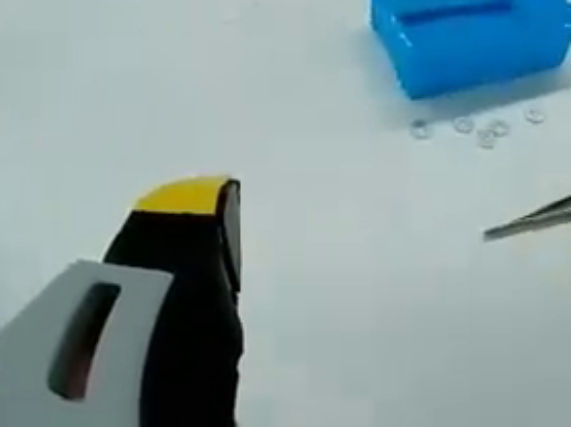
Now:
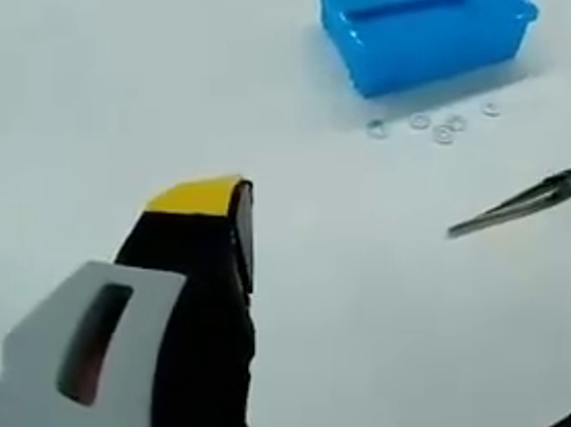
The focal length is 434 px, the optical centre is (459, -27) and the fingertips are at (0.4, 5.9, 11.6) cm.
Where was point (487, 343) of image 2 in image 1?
[514, 347]
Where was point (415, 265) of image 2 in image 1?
[451, 268]
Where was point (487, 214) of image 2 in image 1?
[523, 219]
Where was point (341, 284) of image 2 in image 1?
[375, 282]
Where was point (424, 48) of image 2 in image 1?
[471, 53]
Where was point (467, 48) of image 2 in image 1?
[513, 54]
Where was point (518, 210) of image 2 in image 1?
[554, 217]
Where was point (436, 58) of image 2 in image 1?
[483, 63]
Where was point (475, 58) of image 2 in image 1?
[522, 65]
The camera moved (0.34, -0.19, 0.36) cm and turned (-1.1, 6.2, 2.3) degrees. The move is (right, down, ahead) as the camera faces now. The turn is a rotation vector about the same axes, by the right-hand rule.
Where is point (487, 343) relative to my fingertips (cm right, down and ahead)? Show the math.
Match in image 1: (514, 347)
Lens distortion: too large to triangulate
Depth by eye ≈ 17.8 cm
Right of the camera ≈ 1.6 cm
Down from the camera ≈ 20.9 cm
Offset = (right, down, depth) − fingertips = (1.6, 20.9, 17.8) − (0.4, 5.9, 11.6) = (1.2, 15.0, 6.2) cm
Between the fingers? no
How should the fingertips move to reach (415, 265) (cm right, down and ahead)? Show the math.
Match in image 1: (451, 268)
Lens distortion: too large to triangulate
Depth by eye ≈ 21.8 cm
Right of the camera ≈ -2.6 cm
Down from the camera ≈ 17.6 cm
Offset = (right, down, depth) − fingertips = (-2.6, 17.6, 21.8) − (0.4, 5.9, 11.6) = (-3.0, 11.7, 10.2) cm
Between the fingers? no
